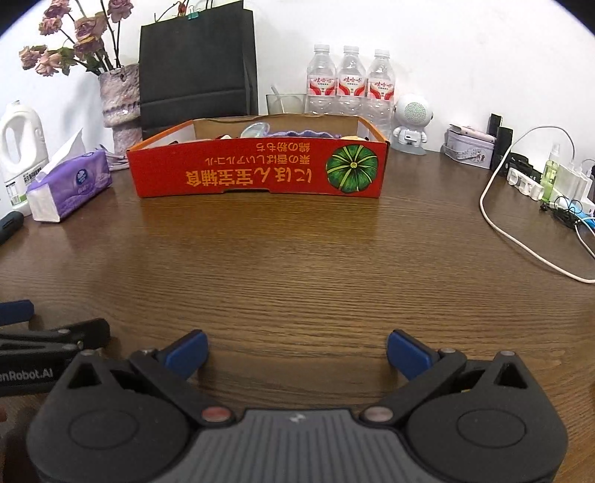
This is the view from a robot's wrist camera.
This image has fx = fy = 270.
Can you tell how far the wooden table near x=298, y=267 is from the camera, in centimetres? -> About 20.7 centimetres.
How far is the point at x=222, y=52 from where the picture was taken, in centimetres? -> About 38.7 centimetres.
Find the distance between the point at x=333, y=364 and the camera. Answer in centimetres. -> About 14.3 centimetres.
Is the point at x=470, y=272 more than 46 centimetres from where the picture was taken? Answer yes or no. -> No.
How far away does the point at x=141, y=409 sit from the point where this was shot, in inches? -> About 2.0 inches.
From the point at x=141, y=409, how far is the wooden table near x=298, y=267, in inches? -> About 6.4 inches.
